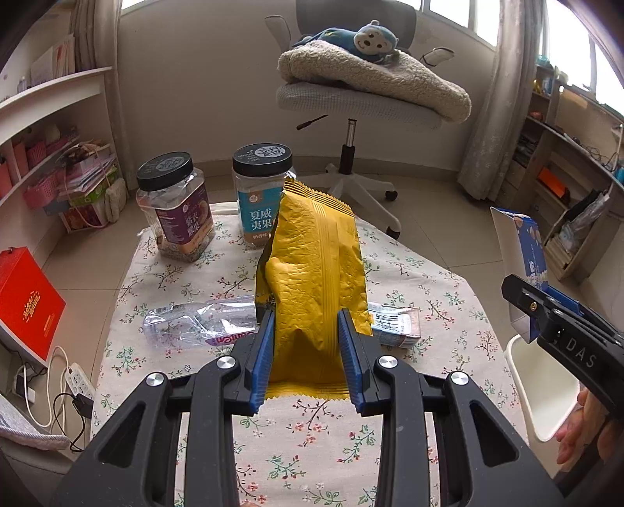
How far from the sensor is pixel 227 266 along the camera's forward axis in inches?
14.67

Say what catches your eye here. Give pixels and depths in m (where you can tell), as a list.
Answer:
- small carton [397,325]: 0.287 m
- floral tablecloth [296,448]: 0.198 m
- crinkled yellow snack bag [316,273]: 0.122 m
- crushed clear plastic bottle [194,323]
- office chair [351,105]: 0.499 m

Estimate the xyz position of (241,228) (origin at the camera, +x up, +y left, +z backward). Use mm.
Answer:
(54, 120, -428)

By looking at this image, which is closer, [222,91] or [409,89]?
[409,89]

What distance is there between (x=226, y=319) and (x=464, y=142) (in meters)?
1.681

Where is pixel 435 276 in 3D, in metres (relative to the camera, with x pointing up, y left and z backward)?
(-0.034, -0.240, -0.405)

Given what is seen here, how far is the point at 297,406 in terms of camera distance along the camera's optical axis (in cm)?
23.5

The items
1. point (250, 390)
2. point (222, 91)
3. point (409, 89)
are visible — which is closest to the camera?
point (250, 390)

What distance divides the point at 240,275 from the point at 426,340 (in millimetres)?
299

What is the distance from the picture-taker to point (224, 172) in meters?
1.180

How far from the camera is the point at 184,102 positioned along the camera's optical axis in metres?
0.870

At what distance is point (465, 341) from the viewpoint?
0.297 metres

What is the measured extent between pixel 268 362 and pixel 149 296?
32.8cm

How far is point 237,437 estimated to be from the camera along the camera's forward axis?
200mm

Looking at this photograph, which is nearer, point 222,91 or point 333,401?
point 333,401

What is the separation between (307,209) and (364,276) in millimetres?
53

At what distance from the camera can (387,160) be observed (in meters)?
1.274

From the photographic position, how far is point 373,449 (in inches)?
7.72
